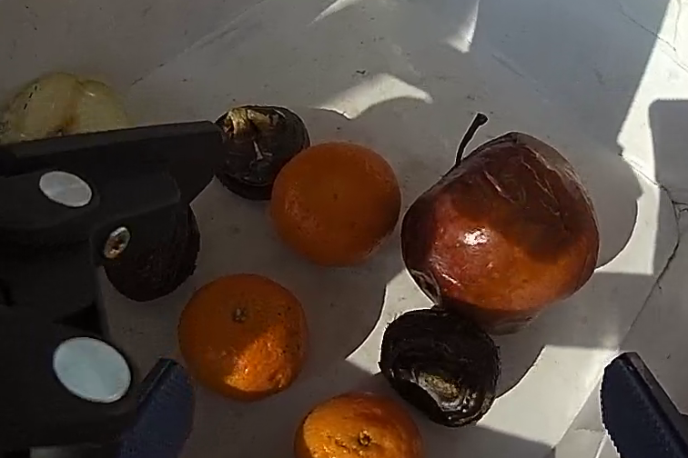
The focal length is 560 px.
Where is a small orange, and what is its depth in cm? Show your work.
Location: (243, 332)
Endpoints: (242, 273), (242, 399)
Span in pixels = 399 - 273 = 126 px
True span ~ 3.9 cm
Depth = focal length * true span / span in pixels = 560 * 3.9 / 126 = 17.3 cm
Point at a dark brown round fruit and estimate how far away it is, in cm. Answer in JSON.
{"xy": [157, 265], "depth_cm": 17.6}
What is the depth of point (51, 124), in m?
0.18
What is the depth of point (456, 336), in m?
0.17
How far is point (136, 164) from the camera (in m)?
0.08
